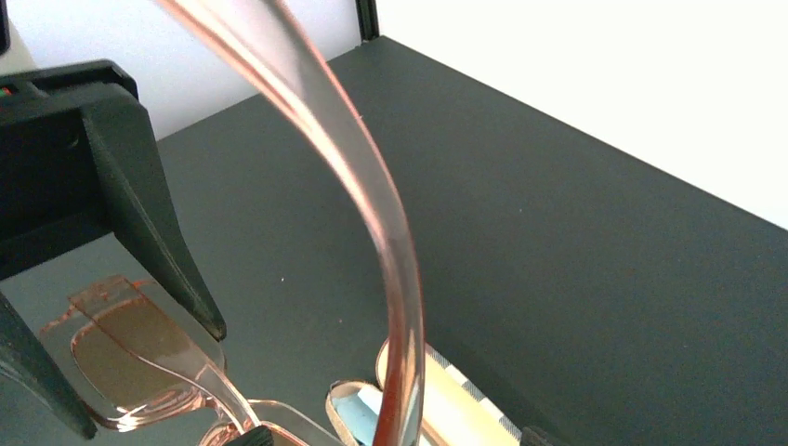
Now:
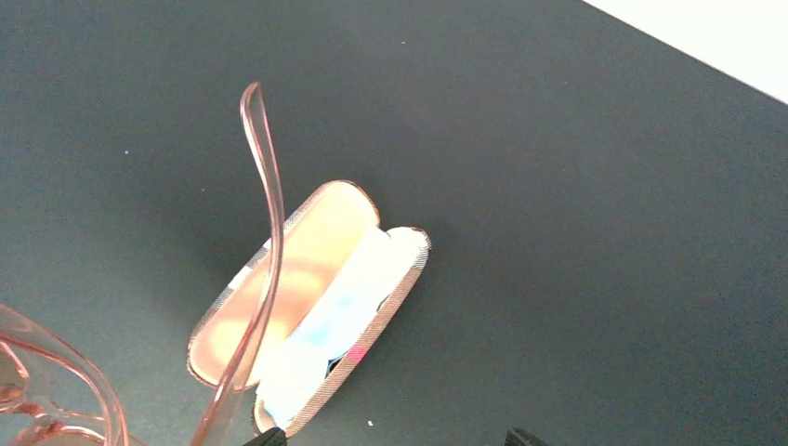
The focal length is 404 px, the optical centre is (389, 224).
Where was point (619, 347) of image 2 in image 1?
out of view
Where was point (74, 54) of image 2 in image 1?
[255, 196]
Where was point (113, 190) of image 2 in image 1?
[268, 311]
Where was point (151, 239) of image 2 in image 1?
[293, 359]
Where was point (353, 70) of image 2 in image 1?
[477, 230]
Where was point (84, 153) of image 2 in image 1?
[250, 276]
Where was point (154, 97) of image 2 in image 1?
[310, 236]
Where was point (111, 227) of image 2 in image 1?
[262, 343]
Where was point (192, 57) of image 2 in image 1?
[343, 206]
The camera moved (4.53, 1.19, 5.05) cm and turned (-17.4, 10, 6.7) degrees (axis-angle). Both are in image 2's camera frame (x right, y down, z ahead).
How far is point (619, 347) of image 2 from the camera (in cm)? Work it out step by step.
Same point in image 1: out of view, so can't triangulate
Depth by eye ≈ 28.2 cm
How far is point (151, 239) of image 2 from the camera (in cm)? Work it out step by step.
Same point in image 1: (293, 359)
Lens distortion: small
With the camera's turn undone = (293, 359) rotated by (17.4, -10, -6.7) degrees = (232, 249)
Shift in x = 232 − 151 = 81 px
Pixels from centre = 232 − 389 = -157 px
Depth = (focal length × move right − pixels from centre × move ahead) / shift = (404 × 4.53 − (-157) × 5.05) / 81 = (1830.12 − (-792.85)) / 81 = 2622.97 / 81 = 32.4 cm
